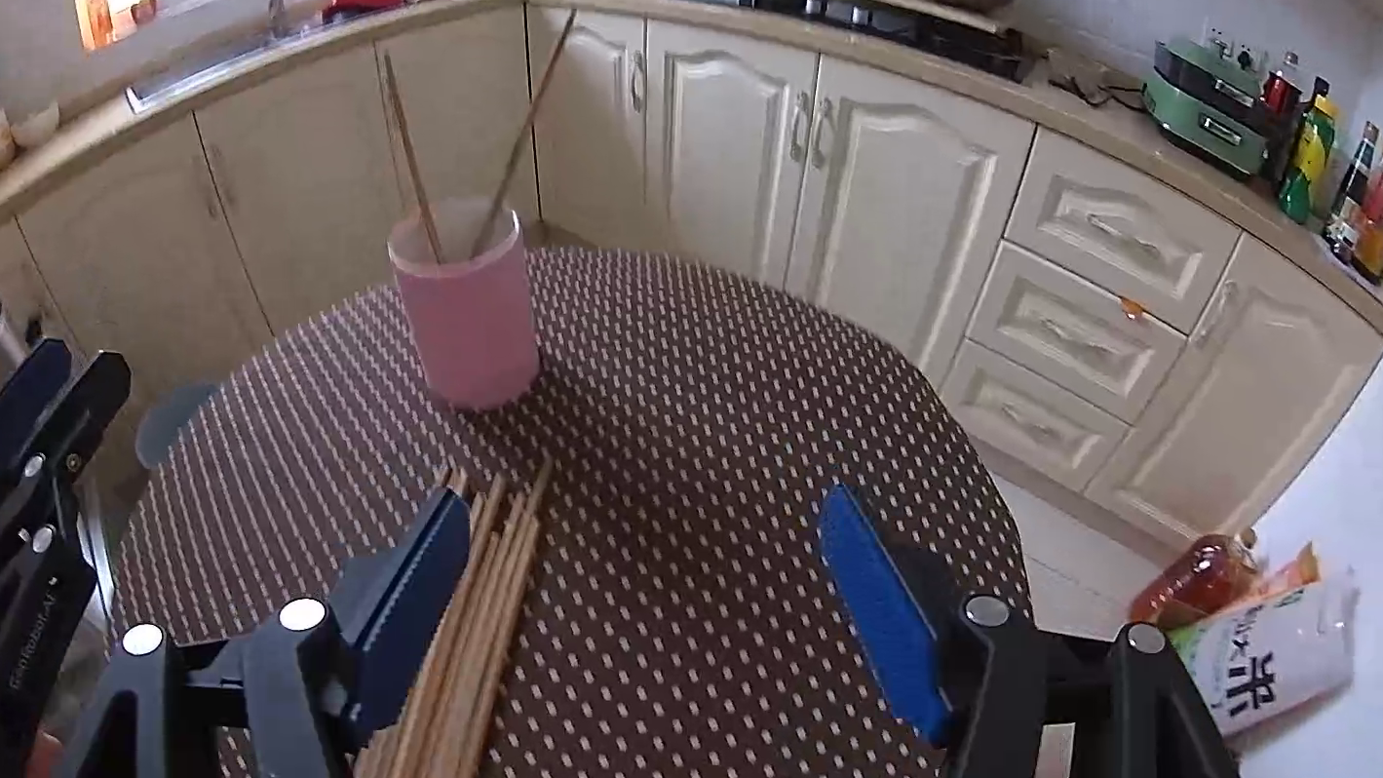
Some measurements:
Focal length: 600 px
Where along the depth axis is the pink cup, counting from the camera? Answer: 13 in
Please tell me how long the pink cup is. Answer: 5 in
